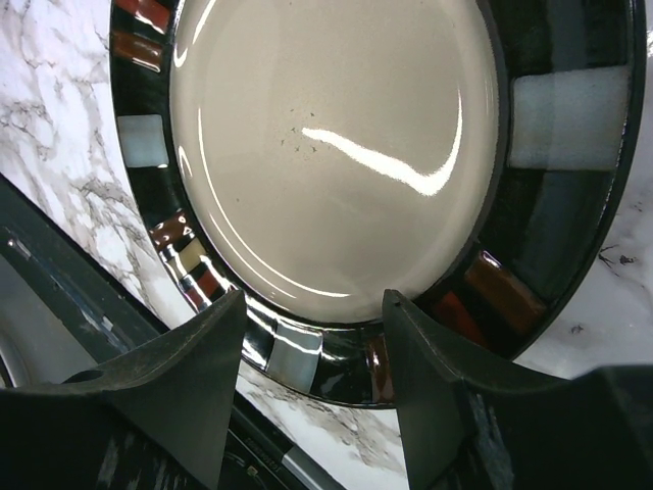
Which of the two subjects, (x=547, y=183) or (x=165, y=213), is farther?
(x=165, y=213)

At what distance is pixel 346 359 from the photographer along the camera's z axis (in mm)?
168

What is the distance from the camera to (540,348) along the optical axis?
15.6 centimetres

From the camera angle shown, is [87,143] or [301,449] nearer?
[301,449]

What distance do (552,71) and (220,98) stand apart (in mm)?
138

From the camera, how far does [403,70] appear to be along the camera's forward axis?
5.16 inches

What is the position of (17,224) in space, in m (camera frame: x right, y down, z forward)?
(-0.368, -0.027, 0.468)

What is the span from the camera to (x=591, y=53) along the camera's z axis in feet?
0.29

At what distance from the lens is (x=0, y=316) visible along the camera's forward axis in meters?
0.63

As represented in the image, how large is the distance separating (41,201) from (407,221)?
16.60 inches

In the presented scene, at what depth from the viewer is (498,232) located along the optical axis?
0.389 ft

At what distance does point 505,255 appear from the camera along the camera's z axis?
11.7 centimetres

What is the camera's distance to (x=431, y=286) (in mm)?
142

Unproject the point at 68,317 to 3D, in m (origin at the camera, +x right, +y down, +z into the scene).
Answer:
(-0.296, 0.080, 0.450)

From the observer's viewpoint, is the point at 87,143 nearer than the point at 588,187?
No

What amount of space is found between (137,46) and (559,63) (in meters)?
0.18

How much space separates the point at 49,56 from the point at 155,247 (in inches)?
8.52

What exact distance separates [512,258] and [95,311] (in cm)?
41.7

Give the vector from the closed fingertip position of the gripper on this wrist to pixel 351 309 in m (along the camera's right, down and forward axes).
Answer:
(0.015, 0.007, 0.020)

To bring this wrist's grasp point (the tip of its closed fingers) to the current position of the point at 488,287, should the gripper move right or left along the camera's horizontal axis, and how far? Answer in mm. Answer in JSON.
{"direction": "right", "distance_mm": 55}

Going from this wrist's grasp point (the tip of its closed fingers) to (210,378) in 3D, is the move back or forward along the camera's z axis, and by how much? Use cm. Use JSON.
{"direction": "back", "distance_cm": 4.3}

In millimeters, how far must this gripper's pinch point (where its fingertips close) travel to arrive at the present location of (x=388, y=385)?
44

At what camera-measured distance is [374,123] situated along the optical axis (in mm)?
143

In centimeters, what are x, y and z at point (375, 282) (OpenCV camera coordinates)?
(1.8, 1.4, 15.9)

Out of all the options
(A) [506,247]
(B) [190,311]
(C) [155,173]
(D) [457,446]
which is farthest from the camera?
(B) [190,311]

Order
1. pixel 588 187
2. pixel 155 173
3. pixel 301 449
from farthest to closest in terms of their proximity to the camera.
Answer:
pixel 301 449
pixel 155 173
pixel 588 187
